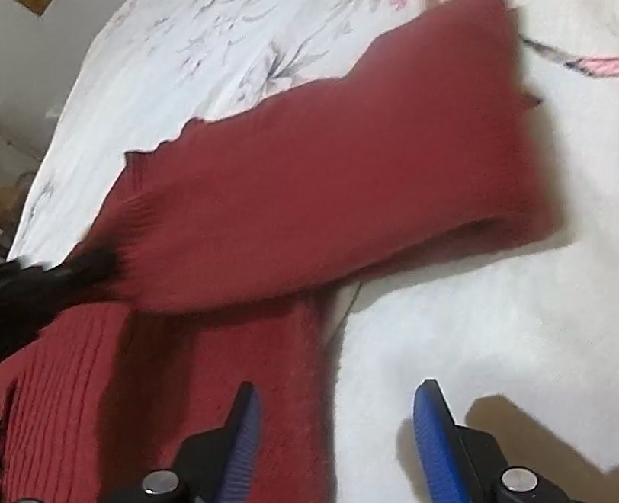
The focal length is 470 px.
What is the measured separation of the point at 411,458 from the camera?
0.15 m

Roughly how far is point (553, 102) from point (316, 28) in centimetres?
27.1

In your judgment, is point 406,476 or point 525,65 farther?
point 525,65

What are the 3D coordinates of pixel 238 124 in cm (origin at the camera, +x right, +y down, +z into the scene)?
(-5.8, -10.2, 36.4)

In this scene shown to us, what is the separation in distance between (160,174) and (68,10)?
6.758 feet

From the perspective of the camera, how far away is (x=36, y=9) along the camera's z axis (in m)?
1.81

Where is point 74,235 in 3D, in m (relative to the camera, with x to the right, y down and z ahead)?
(-0.336, -0.026, 0.611)

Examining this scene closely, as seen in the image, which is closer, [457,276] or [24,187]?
[457,276]

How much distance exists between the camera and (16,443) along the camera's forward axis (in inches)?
15.92

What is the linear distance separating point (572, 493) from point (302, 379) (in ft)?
0.38

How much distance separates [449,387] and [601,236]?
73mm

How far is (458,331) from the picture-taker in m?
0.15

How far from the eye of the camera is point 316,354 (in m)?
0.20

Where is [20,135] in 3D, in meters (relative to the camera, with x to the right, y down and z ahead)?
(-1.835, -0.749, 2.498)

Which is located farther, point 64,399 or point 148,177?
point 148,177

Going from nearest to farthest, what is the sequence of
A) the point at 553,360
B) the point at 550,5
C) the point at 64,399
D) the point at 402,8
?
the point at 553,360
the point at 550,5
the point at 402,8
the point at 64,399

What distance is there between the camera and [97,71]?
1.09 m

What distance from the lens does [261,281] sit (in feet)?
0.71

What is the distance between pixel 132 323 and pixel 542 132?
289 mm

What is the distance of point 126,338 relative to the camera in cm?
32.1

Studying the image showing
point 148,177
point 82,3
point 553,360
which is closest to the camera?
point 553,360

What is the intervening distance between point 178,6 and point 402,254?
92.4 cm

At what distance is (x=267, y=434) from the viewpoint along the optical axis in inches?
7.39
